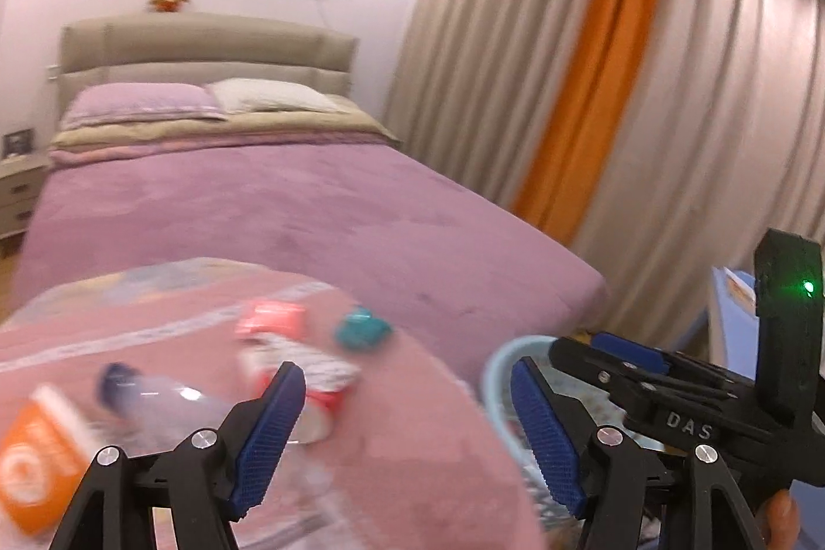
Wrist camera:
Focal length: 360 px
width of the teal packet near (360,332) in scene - 4.5 cm
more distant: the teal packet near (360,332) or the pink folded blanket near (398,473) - the teal packet
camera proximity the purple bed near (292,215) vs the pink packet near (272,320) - the pink packet
